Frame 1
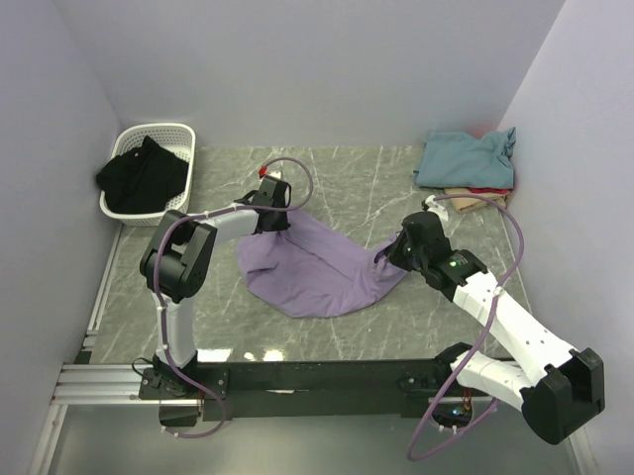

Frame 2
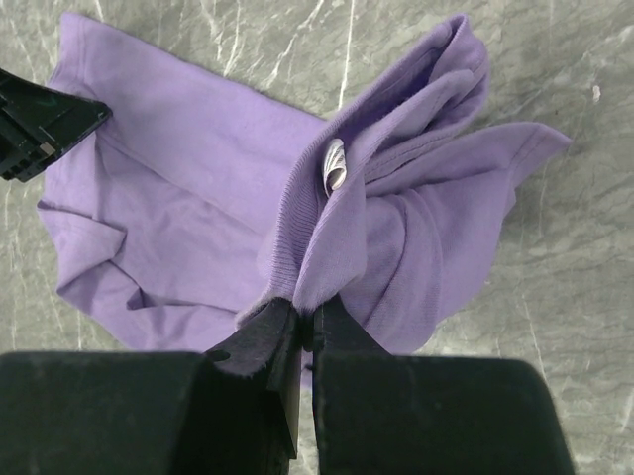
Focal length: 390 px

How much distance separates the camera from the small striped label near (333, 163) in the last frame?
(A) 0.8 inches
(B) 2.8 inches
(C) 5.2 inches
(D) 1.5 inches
C
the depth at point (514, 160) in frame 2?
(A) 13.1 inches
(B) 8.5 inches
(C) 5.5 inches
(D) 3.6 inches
B
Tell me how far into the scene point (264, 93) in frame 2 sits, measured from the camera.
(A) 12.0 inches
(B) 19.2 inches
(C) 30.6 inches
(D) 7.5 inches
A
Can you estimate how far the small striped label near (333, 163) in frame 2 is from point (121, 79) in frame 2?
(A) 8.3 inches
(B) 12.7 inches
B
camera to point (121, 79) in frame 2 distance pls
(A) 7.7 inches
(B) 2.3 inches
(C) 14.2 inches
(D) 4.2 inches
C
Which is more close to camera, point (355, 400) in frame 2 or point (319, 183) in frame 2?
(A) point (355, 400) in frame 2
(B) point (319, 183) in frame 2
A
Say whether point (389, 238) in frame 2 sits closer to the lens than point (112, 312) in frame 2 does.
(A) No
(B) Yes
B
